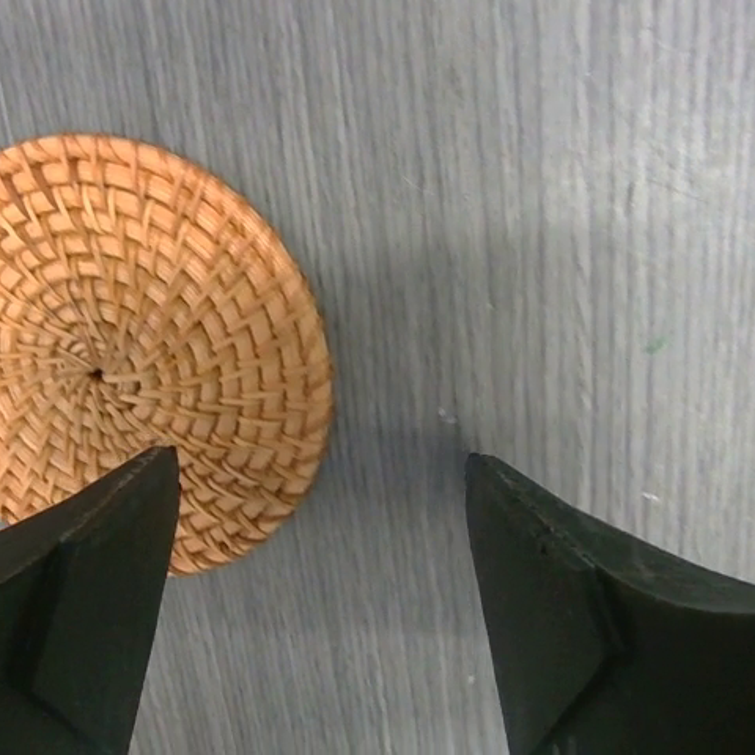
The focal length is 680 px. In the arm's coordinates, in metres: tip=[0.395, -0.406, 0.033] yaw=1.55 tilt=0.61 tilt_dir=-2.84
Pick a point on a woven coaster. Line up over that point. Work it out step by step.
Woven coaster: at (112, 326)
Where the gripper would land: (325, 454)
Error right in the picture ≈ -0.050 m
Error up in the picture ≈ 0.028 m
Picture right, in the arm's axes = (cos(yaw), sin(yaw)) = (cos(1.55), sin(1.55)) = (0.021, 1.000)
Picture up, in the arm's axes = (-sin(yaw), cos(yaw)) = (-1.000, 0.021)
Move = error right × picture right + error up × picture up = -0.050 × (0.021, 1.000) + 0.028 × (-1.000, 0.021) = (-0.029, -0.049) m
Target = tip + move = (0.395, -0.406) + (-0.029, -0.049) = (0.366, -0.455) m
Length of the move = √((-0.029)² + (-0.049)²) = 0.057 m
Lined up before moving (within 0.02 m)? 0.057 ≥ 0.02, so no
